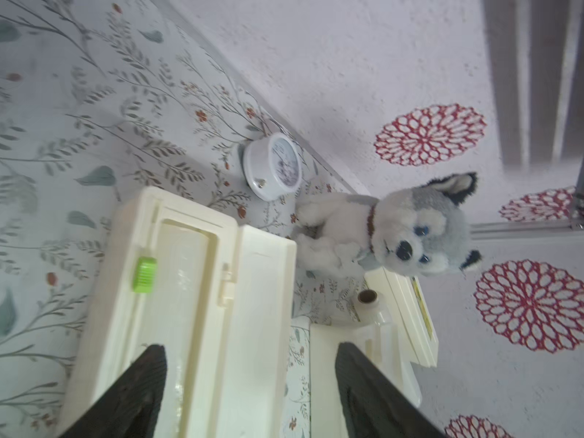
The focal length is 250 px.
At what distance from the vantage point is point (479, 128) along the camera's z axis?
18.27 inches

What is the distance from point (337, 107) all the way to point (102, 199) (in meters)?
0.371

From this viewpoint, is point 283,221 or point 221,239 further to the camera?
point 283,221

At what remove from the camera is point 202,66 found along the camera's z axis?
0.315m

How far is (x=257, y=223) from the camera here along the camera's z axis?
35.9 centimetres

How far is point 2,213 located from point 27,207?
0.047 feet

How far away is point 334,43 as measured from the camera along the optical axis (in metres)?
0.329

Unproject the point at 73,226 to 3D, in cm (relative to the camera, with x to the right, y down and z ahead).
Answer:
(-18.4, 0.6, 18.2)

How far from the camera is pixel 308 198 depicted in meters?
0.440

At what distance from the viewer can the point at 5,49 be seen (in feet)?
0.525

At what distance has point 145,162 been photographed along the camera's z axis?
235 mm

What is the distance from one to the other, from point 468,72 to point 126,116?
43.1cm

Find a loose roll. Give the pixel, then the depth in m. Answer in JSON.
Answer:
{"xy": [368, 301], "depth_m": 0.560}

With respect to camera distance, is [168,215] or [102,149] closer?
[168,215]

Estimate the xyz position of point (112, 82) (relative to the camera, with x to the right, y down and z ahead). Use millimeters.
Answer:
(-178, -128, 220)

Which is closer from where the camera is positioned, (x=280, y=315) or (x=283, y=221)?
(x=280, y=315)

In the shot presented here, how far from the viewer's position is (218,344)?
19.1cm

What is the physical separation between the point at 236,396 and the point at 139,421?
0.151 m
